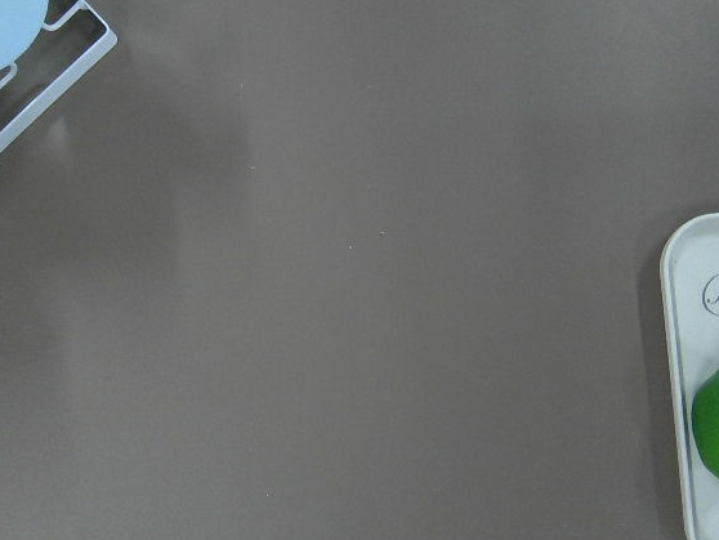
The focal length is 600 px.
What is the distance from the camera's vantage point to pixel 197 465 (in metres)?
0.35

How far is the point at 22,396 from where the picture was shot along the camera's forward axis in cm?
35.3

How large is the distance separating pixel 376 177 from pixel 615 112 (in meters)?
0.16

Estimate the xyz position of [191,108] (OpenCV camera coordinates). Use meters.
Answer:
(-0.104, -0.100, 0.369)

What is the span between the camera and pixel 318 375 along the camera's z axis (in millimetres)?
362

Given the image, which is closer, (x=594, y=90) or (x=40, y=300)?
(x=40, y=300)

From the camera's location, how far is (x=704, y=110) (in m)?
0.38

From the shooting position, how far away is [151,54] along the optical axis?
37.0 cm

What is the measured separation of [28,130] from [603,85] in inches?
14.12

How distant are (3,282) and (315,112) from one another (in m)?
0.22

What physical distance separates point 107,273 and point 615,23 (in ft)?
1.16

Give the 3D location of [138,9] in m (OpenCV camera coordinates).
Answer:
(-0.138, -0.162, 0.371)

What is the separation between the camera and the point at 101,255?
0.36 m

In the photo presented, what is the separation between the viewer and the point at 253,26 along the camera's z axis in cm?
37.4

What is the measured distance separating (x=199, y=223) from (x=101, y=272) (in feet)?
0.22

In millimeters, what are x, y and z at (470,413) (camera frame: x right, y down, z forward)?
(68, 87, 365)

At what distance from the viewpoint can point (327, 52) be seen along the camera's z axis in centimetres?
37.5

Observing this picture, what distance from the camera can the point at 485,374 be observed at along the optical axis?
14.45 inches

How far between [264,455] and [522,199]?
22.2 cm
